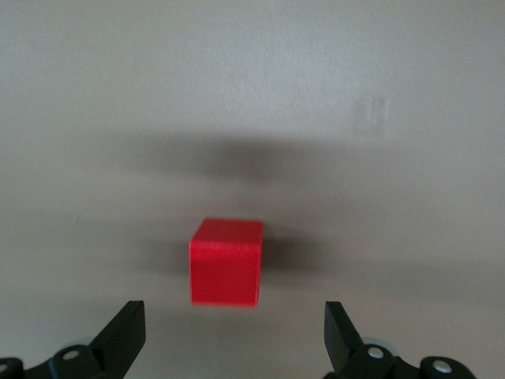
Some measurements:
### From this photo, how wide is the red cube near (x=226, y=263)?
~5.0 cm

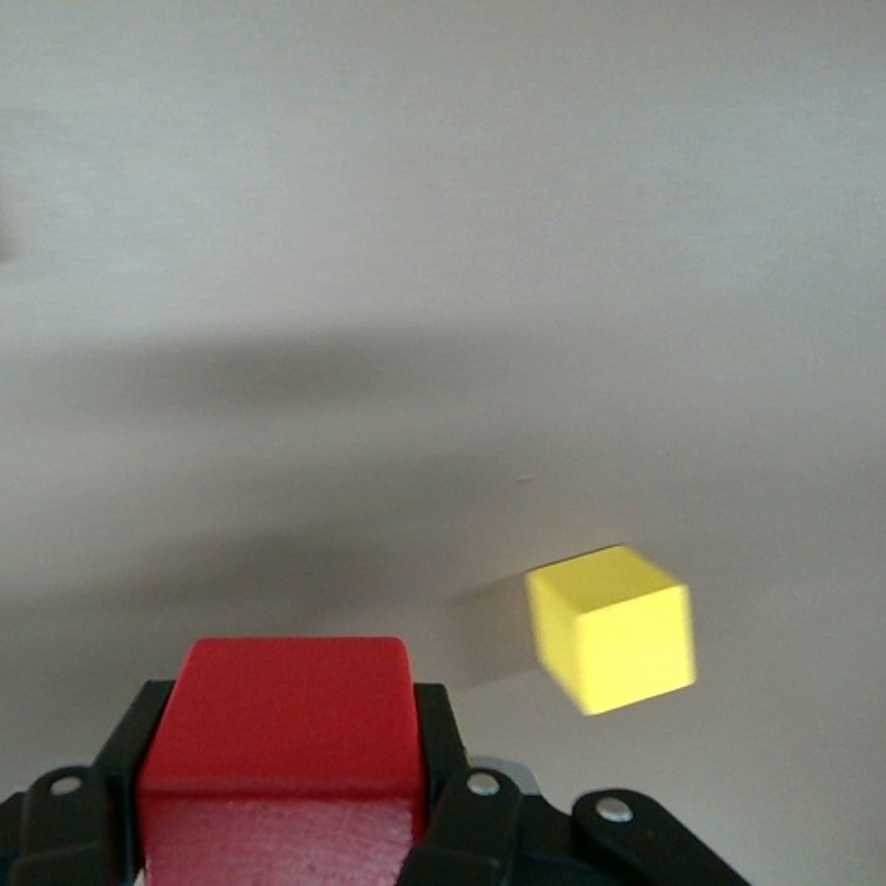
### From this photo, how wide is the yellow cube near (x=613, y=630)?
~7.5 cm

